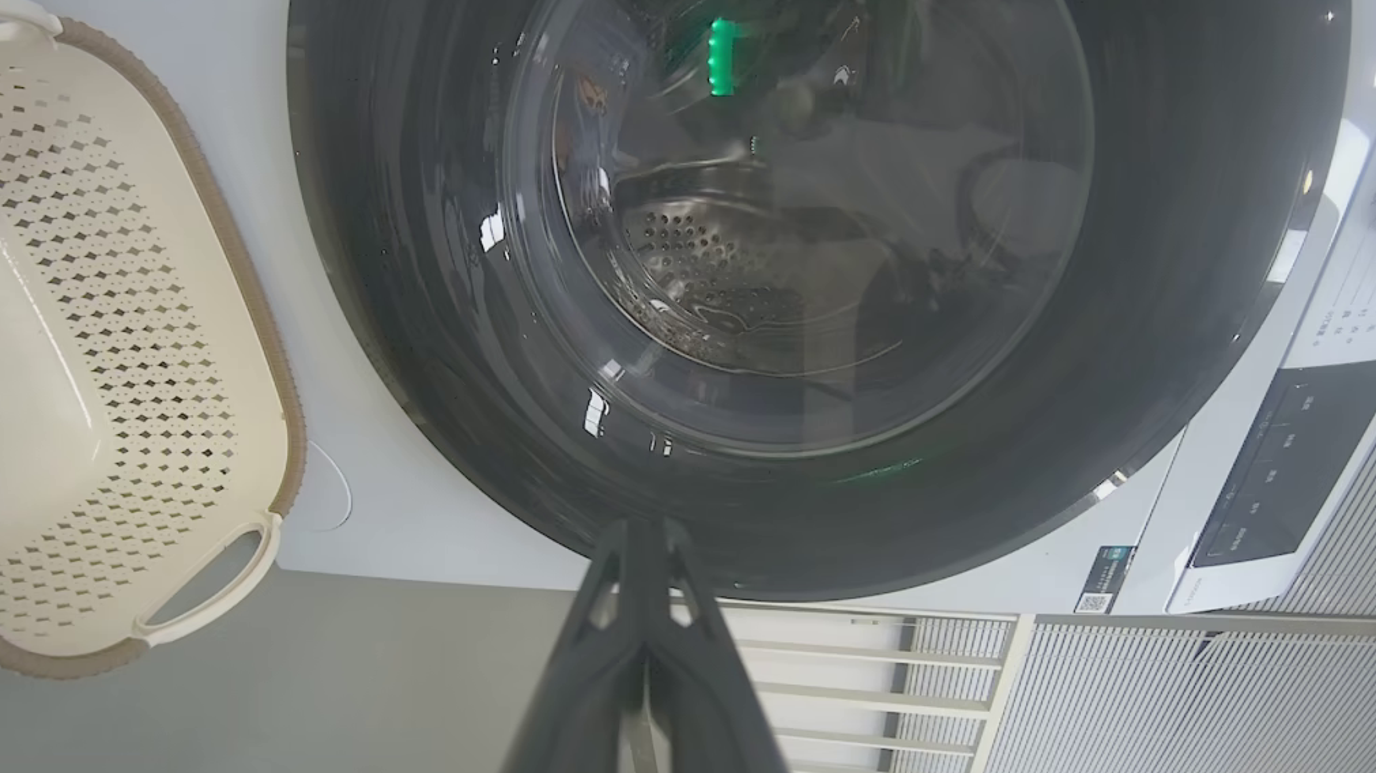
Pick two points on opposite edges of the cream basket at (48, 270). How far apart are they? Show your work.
Real size ≈ 29.7 cm
Opposite edges: (48, 15), (48, 675)
Size in pixels = 675 − 15 = 660 px
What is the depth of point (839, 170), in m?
0.347
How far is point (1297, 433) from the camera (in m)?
0.337
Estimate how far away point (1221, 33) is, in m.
0.249
